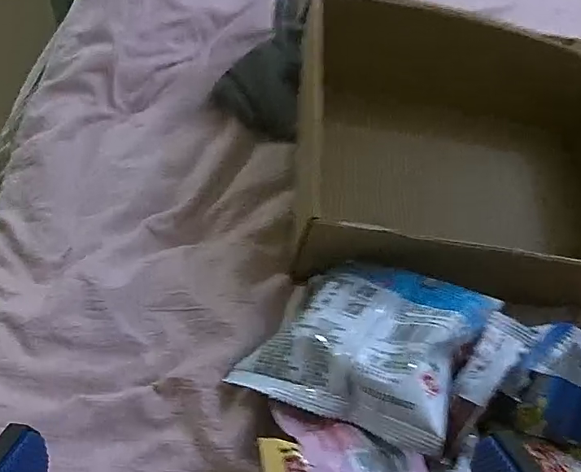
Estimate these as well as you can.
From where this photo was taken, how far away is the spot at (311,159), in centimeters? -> Around 27.2 cm.
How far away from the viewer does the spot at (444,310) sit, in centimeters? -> Around 24.2 cm.
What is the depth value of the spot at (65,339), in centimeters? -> Around 25.3 cm.
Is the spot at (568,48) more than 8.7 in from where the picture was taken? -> Yep.
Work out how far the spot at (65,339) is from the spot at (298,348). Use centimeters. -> Around 12.9 cm.
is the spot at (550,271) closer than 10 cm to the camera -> Nope.
